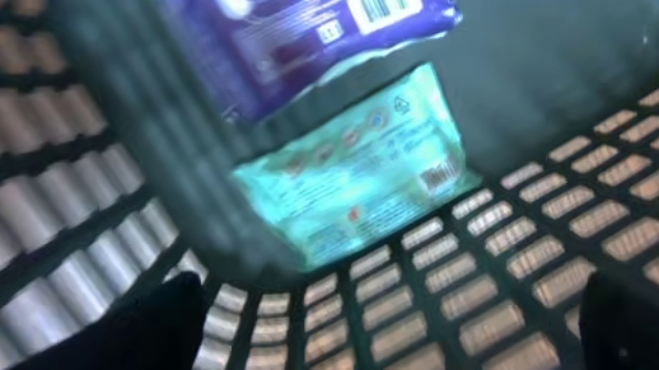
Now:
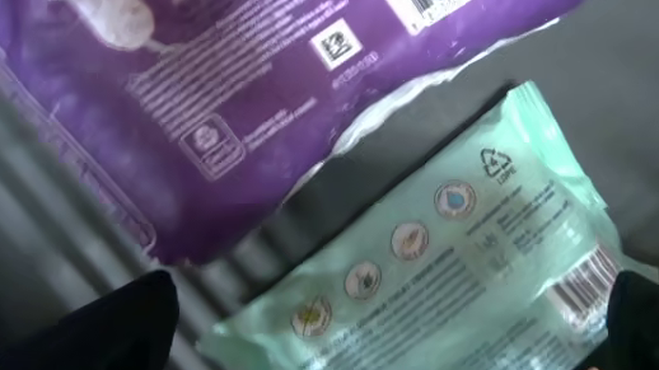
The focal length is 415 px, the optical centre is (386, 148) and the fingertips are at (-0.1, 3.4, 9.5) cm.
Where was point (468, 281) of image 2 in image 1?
[376, 163]
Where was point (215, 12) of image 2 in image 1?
[276, 9]
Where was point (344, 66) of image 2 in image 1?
[330, 43]
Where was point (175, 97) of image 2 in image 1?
[252, 44]
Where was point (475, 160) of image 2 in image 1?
[390, 101]
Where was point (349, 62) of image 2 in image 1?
[333, 41]
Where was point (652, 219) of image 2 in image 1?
[487, 151]
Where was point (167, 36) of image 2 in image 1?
[253, 16]
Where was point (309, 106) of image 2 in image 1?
[312, 58]
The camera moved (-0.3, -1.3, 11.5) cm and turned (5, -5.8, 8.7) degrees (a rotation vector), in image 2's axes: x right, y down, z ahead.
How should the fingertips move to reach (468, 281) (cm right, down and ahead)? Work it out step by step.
Match in image 1: (376, 163)
Lens distortion: small
With the camera's turn undone = (376, 163) rotated by (-5, 5.8, -8.7) degrees = (423, 198)
Disparity in y = 198 - 281 = -83 px
Pixels from centre = 198 - 148 = 50 px
Depth = (focal length * move down - pixels from centre * move ahead) / disparity = (415 * (-1.3) - 50 * 11.5) / (-83) = (-539.5 - 575) / (-83) = -1114.5 / (-83) = 13.4 cm
Right of the camera = (x - centre x) * depth / focal length = (468 - 386) * 13.4 / 415 = 2.6 cm
Down from the camera = (y - centre y) * depth / focal length = (281 - 148) * 13.4 / 415 = 4.3 cm
Offset = (right, down, depth) - fingertips = (2.6, 4.3, 13.4) - (-0.1, 3.4, 9.5) = (2.7, 0.9, 3.9) cm
Between the fingers? no
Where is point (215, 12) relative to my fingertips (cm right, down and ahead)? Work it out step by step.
Match in image 1: (276, 9)
Lens distortion: small
With the camera's turn undone = (276, 9) rotated by (-5, 5.8, -8.7) degrees = (306, 65)
Disparity in x = 306 - 215 = 91 px
Pixels from centre = 306 - 386 = -80 px
Depth = (focal length * move right - pixels from centre * move ahead) / disparity = (415 * (-0.3) - (-80) * 11.5) / 91 = (-124.5 - (-920)) / 91 = 795.5 / 91 = 8.7 cm
Right of the camera = (x - centre x) * depth / focal length = (215 - 386) * 8.7 / 415 = -3.6 cm
Down from the camera = (y - centre y) * depth / focal length = (12 - 148) * 8.7 / 415 = -2.9 cm
Offset = (right, down, depth) - fingertips = (-3.6, -2.9, 8.7) - (-0.1, 3.4, 9.5) = (-3.5, -6.3, -0.8) cm
Between the fingers? no
